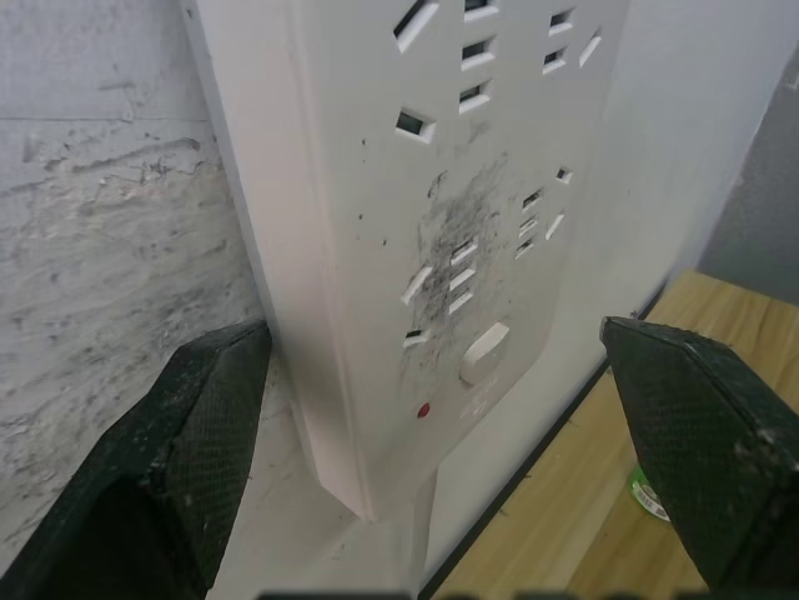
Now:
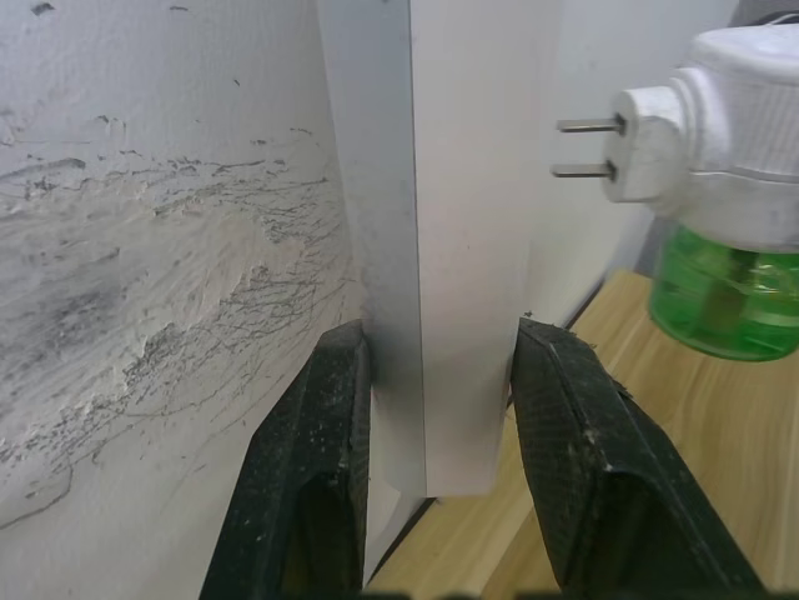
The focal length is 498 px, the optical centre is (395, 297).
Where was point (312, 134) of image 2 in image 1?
hidden
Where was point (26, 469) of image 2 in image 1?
hidden
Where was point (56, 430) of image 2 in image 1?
hidden
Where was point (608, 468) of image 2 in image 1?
on the gripper
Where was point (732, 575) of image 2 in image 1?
on the gripper
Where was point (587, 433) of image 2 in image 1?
on the gripper
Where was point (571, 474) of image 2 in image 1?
on the gripper
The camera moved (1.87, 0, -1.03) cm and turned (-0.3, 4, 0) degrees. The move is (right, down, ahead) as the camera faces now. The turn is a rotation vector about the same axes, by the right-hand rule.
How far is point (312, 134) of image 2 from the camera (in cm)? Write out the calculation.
Match in image 1: hidden, so can't triangulate
Depth by eye ≈ 11.0 cm
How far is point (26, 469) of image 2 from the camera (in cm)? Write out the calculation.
Match in image 1: hidden, so can't triangulate
Depth by eye ≈ 10.0 cm
